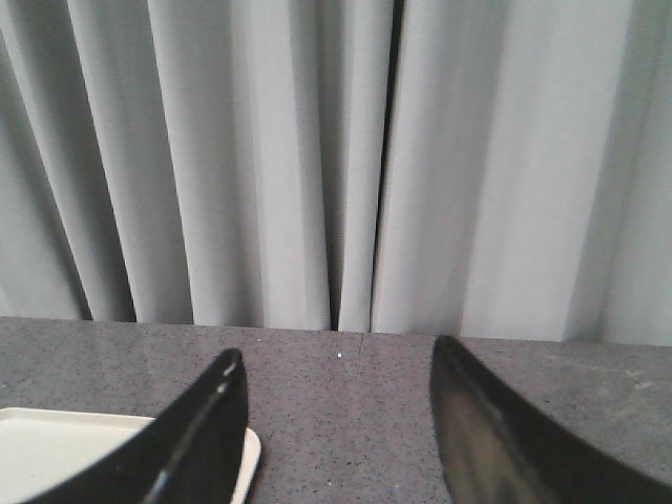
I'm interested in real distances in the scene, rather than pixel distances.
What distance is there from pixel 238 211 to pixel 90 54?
0.786 feet

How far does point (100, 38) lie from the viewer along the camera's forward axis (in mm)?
575

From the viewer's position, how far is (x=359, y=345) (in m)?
0.643

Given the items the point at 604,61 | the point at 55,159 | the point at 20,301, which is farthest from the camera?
the point at 20,301

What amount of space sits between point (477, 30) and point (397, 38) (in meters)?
0.081

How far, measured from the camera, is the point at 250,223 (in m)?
0.665

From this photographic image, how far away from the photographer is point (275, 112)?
57.1 cm

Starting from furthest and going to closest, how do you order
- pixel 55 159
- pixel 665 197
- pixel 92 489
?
pixel 55 159, pixel 665 197, pixel 92 489

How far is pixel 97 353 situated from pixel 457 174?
490 mm

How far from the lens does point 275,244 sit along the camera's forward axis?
647mm

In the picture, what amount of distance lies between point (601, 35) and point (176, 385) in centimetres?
56.8

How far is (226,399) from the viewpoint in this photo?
91mm

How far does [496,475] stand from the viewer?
73 millimetres

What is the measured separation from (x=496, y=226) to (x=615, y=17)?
0.806 feet

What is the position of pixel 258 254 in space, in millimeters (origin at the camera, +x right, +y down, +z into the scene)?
(-97, 19, 679)

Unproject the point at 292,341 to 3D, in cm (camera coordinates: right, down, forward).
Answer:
(-5.1, 13.0, 65.8)

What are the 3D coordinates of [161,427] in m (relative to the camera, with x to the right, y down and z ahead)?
(-0.027, 0.029, 0.081)

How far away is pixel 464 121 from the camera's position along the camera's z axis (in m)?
0.575

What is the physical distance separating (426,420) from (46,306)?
536 mm

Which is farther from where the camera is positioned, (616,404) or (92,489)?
(616,404)

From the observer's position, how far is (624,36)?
49.0cm

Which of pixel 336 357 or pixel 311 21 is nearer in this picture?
pixel 311 21

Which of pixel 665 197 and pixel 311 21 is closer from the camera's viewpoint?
pixel 311 21
